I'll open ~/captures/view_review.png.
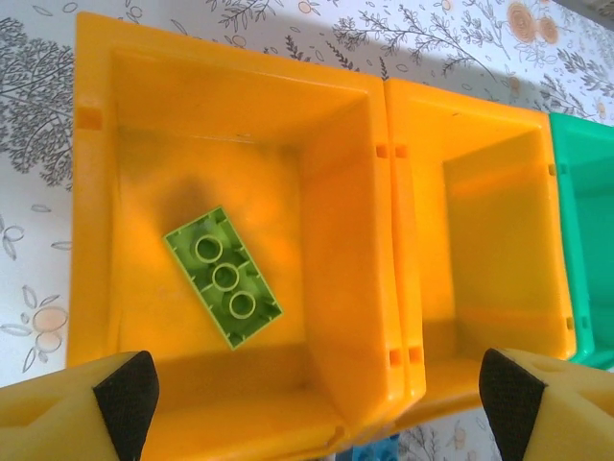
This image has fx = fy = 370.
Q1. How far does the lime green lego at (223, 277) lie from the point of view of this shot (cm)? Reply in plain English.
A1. The depth of the lime green lego at (223, 277) is 19 cm.

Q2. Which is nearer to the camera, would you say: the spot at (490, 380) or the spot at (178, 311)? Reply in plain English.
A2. Depth-wise, of the spot at (490, 380) and the spot at (178, 311), the nearer is the spot at (490, 380).

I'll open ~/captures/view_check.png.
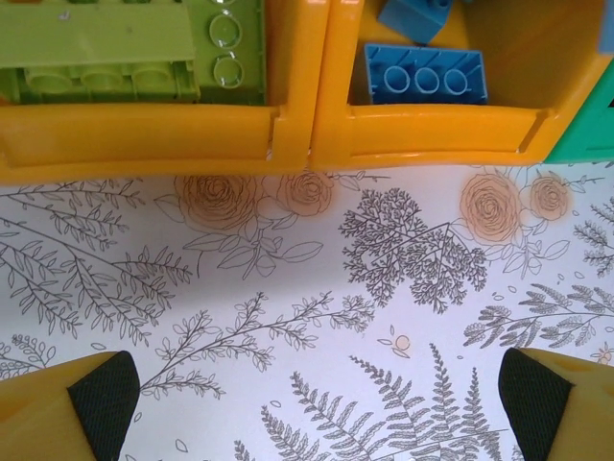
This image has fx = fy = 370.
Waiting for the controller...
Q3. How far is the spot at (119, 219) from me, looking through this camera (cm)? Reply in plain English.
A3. The estimated depth of the spot at (119, 219) from the camera is 16 cm.

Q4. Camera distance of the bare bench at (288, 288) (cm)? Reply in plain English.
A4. Relative to the camera, the bare bench at (288, 288) sits at a depth of 18 cm.

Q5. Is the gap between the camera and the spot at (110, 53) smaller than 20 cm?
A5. yes

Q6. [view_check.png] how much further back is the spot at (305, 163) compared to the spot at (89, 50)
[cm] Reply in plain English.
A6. The distance from the camera to the spot at (305, 163) exceeds that to the spot at (89, 50) by 4 cm.

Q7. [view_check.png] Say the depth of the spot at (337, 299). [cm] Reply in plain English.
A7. The camera is separated from the spot at (337, 299) by 18 cm.

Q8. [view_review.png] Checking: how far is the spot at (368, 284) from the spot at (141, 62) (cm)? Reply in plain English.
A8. The segment joining the spot at (368, 284) and the spot at (141, 62) has a length of 12 cm.

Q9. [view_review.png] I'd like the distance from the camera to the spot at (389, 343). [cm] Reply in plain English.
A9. The range from the camera to the spot at (389, 343) is 16 cm.

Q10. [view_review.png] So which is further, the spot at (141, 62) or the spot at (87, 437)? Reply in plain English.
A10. Comparing the spot at (141, 62) with the spot at (87, 437), the object at greater depth is the spot at (141, 62).

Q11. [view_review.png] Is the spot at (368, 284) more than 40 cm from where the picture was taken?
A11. no

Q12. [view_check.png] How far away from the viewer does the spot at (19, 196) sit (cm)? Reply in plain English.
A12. The camera's distance to the spot at (19, 196) comes out to 15 cm.

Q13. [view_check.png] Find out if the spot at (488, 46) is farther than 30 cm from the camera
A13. no

